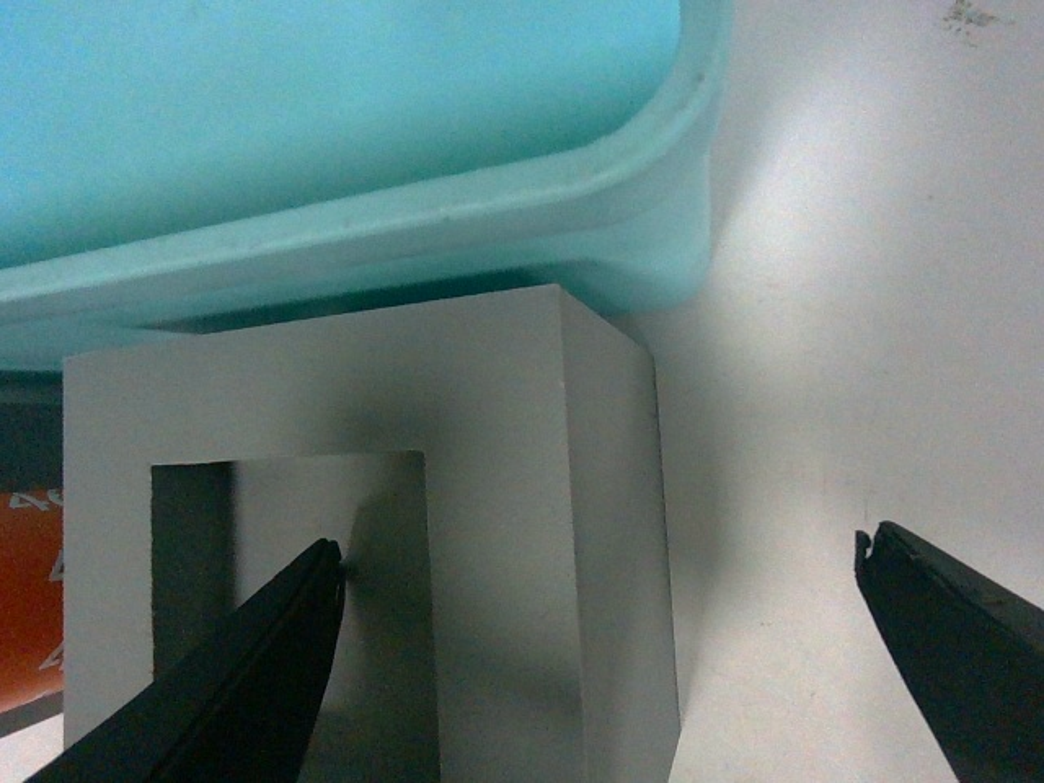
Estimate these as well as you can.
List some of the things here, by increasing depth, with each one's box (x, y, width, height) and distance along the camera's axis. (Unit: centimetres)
gray square block: [65, 285, 614, 498]; 8.4 cm
orange measuring object: [0, 489, 64, 224]; 13.0 cm
light blue plastic tray: [0, 0, 731, 370]; 21.1 cm

